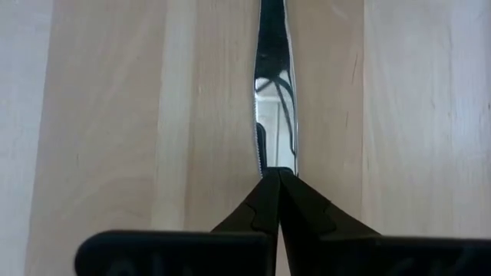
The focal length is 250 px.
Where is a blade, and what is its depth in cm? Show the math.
Position in the image: (275, 91)
Endpoints: (253, 88), (294, 86)
Apparent size = sqrt((294 - 253)**2 + (88 - 86)**2) = 41 px
Physical size ~ 1.7 cm
Depth = focal length * physical size / apparent size = 250 * 1.7 / 41 = 10.4 cm
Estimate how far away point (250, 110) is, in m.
0.099
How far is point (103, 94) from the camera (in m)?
0.092
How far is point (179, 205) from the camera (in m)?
0.094
